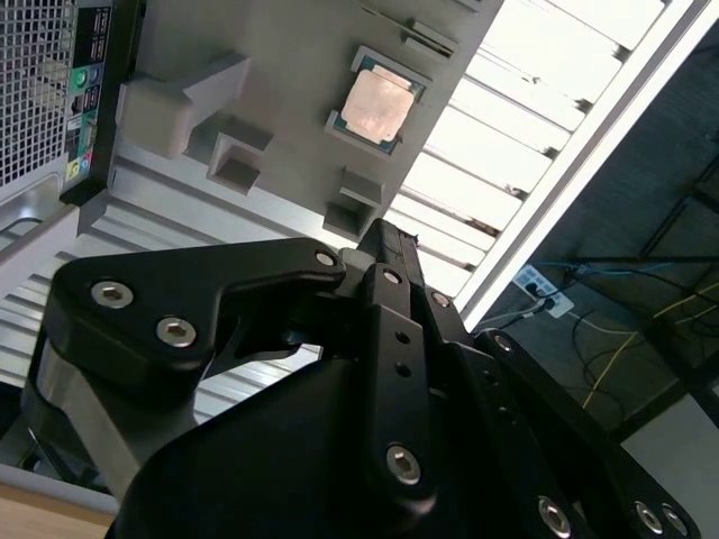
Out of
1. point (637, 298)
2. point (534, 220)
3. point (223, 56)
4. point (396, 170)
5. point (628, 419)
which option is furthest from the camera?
point (628, 419)

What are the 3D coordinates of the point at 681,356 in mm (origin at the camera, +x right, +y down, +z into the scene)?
(964, 266, 1309)

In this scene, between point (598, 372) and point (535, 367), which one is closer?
point (535, 367)

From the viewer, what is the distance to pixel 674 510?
84mm

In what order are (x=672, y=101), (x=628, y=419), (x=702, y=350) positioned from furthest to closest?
(x=628, y=419) → (x=702, y=350) → (x=672, y=101)

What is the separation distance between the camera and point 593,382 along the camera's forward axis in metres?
1.593

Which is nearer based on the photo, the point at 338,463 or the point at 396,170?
the point at 338,463

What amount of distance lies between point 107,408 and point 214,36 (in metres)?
0.312

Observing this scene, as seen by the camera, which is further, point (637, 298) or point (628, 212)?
point (637, 298)

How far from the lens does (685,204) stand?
1.205m

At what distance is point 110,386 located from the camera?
0.069 metres

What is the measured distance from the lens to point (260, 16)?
302mm

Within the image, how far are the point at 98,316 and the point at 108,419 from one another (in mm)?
15

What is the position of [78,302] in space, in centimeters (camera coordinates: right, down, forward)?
(-4.3, 0.5, 6.8)

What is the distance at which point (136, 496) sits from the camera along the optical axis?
52 millimetres

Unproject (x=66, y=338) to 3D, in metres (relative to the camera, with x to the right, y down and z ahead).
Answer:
(-0.045, 0.011, 0.068)

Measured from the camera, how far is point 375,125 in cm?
32.3

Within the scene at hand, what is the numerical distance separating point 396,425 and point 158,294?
4.6 centimetres

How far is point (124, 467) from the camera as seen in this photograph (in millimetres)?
63

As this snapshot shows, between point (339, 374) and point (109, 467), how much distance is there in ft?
0.132

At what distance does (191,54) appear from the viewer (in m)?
0.317

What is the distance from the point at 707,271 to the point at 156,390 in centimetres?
164.9

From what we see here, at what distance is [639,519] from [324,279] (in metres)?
0.077
